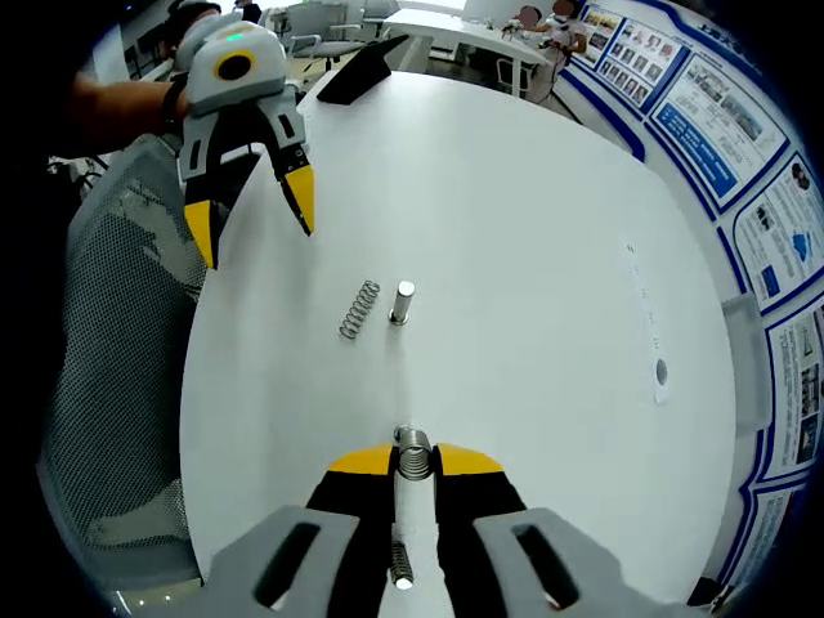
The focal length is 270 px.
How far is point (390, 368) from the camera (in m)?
0.222
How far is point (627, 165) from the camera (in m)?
0.504
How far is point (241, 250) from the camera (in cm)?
23.5
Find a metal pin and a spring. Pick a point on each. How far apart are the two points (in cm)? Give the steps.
Metal pin: pixel (399, 314), depth ≈ 21.6 cm
Spring: pixel (367, 295), depth ≈ 23.4 cm
Offset across the image ≈ 3.4 cm
Depth offset = 23.4 - 21.6 = 1.8 cm
Total distance = √(offset across the image² + depth offset²) = √(3.4² + 1.8²) = 3.8 cm
